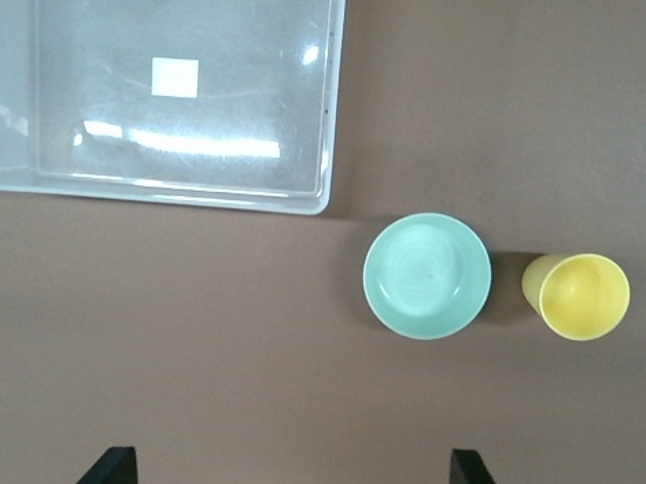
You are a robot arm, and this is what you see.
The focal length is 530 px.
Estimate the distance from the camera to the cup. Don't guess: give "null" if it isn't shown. 50.9 cm.
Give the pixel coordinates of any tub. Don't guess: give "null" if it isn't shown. (225, 84)
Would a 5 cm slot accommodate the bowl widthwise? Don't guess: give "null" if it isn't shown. No.
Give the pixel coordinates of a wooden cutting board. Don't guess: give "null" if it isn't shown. null
